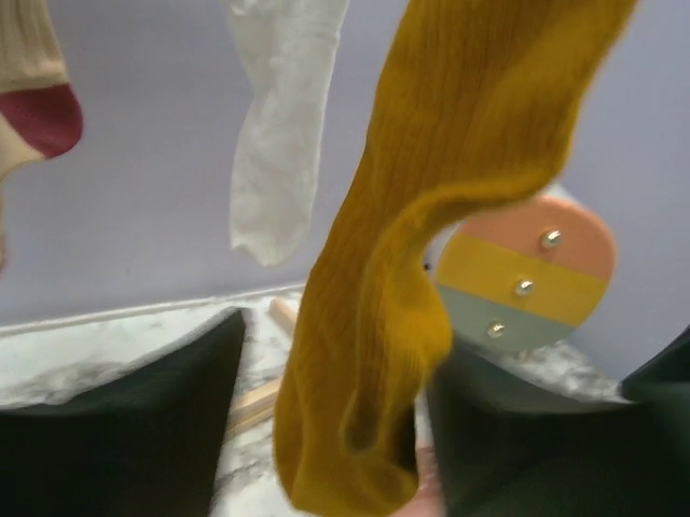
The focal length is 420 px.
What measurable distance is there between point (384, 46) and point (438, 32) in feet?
1.56

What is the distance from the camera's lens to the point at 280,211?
11.33 inches

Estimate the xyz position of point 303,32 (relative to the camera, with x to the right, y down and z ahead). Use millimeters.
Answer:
(-26, -132, 239)

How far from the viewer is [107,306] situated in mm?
499

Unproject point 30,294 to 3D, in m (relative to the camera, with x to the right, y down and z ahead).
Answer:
(-0.335, 0.033, 0.441)

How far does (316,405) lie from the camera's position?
131 mm

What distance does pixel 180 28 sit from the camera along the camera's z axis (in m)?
0.37

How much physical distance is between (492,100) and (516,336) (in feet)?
1.93

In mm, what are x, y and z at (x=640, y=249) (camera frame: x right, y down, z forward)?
(466, -23, 667)

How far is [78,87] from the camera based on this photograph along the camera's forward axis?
0.35 meters

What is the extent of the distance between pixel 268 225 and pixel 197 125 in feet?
0.67

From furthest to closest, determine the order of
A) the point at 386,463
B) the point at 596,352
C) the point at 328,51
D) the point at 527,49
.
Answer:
the point at 596,352, the point at 328,51, the point at 386,463, the point at 527,49

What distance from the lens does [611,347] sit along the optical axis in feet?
2.34

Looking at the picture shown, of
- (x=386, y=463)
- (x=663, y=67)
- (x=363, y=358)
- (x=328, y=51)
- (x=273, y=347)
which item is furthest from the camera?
(x=663, y=67)

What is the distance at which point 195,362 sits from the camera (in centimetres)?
10.3

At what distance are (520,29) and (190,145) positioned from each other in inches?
16.54

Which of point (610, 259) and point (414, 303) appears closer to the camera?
point (414, 303)

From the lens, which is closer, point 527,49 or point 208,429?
point 527,49

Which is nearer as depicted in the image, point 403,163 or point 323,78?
point 403,163

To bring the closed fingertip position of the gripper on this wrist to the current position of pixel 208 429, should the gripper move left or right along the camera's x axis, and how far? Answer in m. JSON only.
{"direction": "left", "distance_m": 0.031}

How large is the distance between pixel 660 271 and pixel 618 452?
0.76 metres

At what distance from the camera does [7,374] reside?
0.40 meters

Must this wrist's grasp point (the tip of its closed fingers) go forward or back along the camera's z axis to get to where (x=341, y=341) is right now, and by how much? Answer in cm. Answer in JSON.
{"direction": "back", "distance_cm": 3.3}

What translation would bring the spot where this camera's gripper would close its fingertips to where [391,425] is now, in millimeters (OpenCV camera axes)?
(18, 24, -39)

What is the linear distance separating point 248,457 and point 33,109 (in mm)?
329

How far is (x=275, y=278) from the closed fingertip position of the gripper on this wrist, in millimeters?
494

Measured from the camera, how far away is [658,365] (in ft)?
0.92
